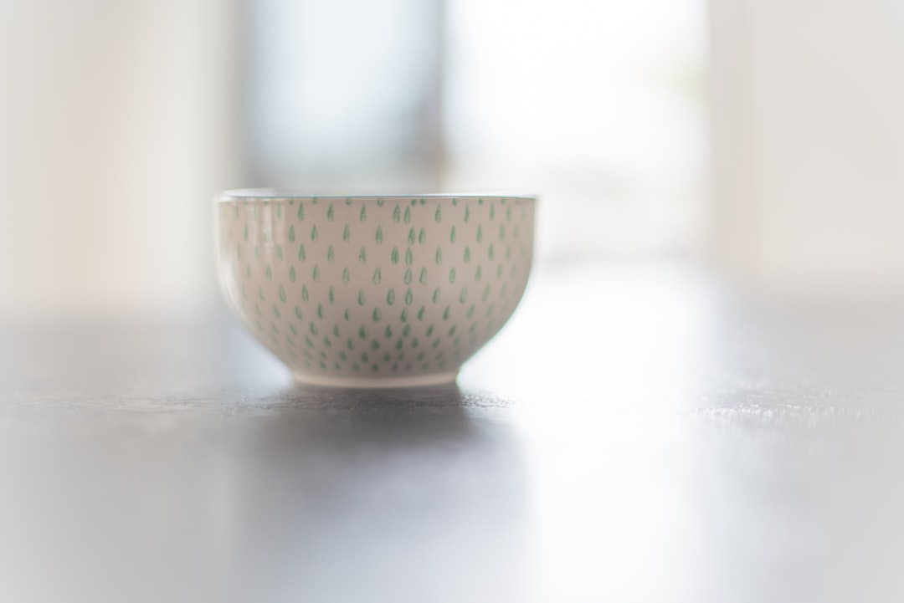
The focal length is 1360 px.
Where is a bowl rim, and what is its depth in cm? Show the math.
Pixel: (355, 196)
Endpoints: (217, 196), (537, 196)
Apparent span = 537 − 217 = 320 px
Physical span ≈ 12.6 cm
Depth = focal length × physical span ÷ apparent span = 1360 × 12.6 ÷ 320 = 53.5 cm
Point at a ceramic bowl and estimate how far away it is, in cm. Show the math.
Pixel: (373, 281)
Endpoints: (222, 278), (526, 281)
Apparent span = √((526 − 222)² + (281 − 278)²) = 304 px
Physical span ≈ 11.5 cm
Depth = focal length × physical span ÷ apparent span = 1360 × 11.5 ÷ 304 = 51.4 cm
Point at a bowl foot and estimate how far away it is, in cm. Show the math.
Pixel: (377, 380)
Endpoints: (295, 380), (454, 378)
Apparent span = √((454 − 295)² + (380 − 378)²) = 159 px
Physical span ≈ 6.3 cm
Depth = focal length × physical span ÷ apparent span = 1360 × 6.3 ÷ 159 = 53.9 cm
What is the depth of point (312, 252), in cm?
50.6
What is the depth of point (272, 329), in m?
0.53
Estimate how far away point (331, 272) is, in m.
0.51
